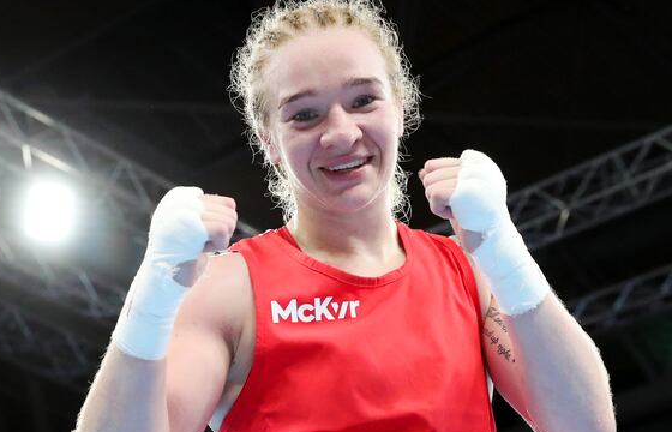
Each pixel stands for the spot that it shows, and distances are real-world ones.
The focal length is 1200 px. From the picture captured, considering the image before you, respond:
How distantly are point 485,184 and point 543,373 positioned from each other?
30cm

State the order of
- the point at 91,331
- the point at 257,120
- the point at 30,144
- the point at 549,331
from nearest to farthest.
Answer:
the point at 549,331 < the point at 257,120 < the point at 30,144 < the point at 91,331

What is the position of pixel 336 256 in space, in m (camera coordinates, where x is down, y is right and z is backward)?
(0.07, 0.00, -2.01)

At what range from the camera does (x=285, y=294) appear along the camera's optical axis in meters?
1.88

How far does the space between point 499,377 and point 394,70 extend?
1.85 feet

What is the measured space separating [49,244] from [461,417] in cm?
667

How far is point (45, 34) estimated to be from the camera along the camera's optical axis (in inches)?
308

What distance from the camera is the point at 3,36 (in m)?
7.79

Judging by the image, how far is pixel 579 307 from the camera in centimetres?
895

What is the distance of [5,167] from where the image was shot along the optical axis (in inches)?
300

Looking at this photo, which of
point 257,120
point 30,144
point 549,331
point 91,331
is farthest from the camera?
point 91,331

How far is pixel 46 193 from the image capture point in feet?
25.5

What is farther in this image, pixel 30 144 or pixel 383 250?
pixel 30 144

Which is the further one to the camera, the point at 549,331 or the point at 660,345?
the point at 660,345

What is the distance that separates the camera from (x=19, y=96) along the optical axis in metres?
8.15

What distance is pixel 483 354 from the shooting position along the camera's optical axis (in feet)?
6.44

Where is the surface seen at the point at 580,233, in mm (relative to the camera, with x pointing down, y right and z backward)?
(139, 1959, -9607)

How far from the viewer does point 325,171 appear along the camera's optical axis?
6.33ft

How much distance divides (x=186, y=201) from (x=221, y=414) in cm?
39

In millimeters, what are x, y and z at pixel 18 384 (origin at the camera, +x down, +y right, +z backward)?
(1582, -2979, -11246)

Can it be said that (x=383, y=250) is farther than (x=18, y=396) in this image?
No

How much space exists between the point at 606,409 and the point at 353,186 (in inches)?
20.7

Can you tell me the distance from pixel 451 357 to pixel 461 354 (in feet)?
0.10
